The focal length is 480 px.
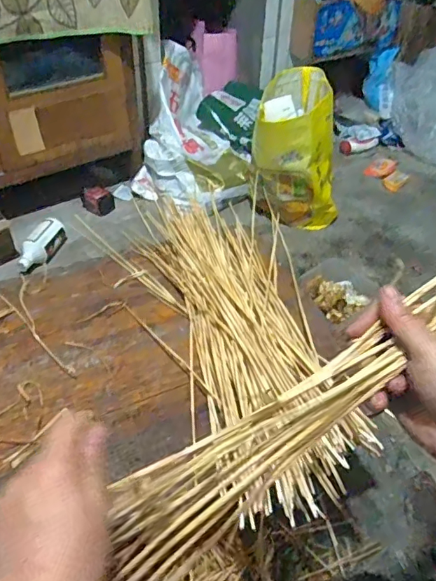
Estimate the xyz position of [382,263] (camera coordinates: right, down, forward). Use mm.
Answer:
(449, -76, 1310)

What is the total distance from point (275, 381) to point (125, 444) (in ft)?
0.699

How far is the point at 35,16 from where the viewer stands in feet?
3.665

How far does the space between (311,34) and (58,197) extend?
1091mm

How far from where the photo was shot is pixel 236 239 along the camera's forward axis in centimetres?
93.7

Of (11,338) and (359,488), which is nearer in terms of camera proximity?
(11,338)

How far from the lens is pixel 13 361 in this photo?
72.9cm

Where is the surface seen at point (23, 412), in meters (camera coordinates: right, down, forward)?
(-0.266, 0.165, 0.669)

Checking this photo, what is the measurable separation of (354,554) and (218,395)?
38.5cm

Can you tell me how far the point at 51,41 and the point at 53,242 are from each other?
0.508 meters

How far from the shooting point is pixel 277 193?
1.379m

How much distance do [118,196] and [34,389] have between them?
0.948 metres

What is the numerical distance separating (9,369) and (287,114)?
0.947m

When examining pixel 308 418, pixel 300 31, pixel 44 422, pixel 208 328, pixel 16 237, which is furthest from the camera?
pixel 300 31

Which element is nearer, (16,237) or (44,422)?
(44,422)

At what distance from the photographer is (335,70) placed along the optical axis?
178.4cm

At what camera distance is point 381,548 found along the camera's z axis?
32.15 inches

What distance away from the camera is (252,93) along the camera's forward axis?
1.897 m

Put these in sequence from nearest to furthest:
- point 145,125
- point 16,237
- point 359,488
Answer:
point 359,488 → point 16,237 → point 145,125

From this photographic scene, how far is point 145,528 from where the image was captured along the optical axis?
0.349m

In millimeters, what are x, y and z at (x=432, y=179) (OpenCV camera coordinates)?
(777, -404, 1721)

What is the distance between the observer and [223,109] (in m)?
1.667

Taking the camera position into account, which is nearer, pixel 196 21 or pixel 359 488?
pixel 359 488
